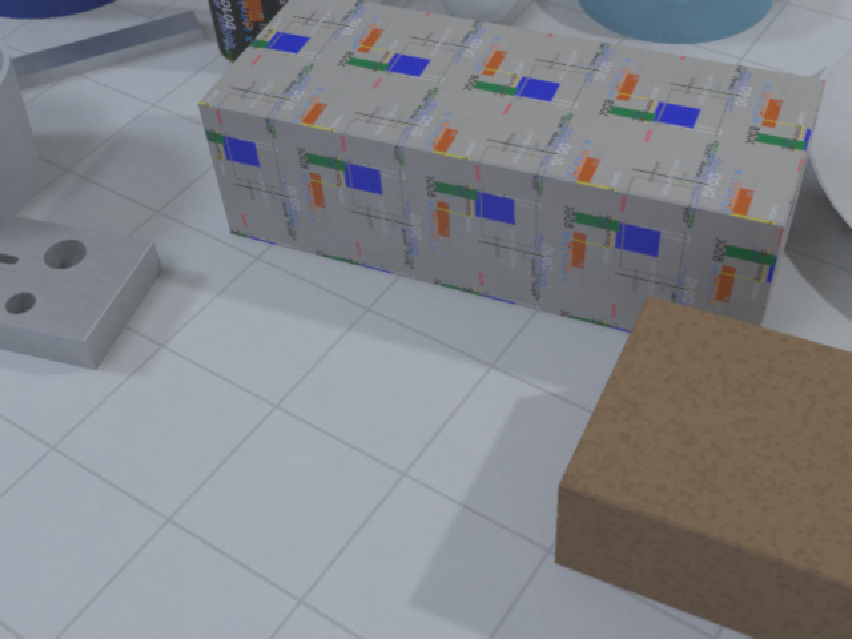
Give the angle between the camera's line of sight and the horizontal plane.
47 deg
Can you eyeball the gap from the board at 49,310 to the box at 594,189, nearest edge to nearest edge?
3.2 cm
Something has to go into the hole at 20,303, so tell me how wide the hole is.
1.2 cm
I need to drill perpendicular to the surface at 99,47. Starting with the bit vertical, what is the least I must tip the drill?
1 deg
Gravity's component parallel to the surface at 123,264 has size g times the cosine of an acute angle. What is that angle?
90 deg
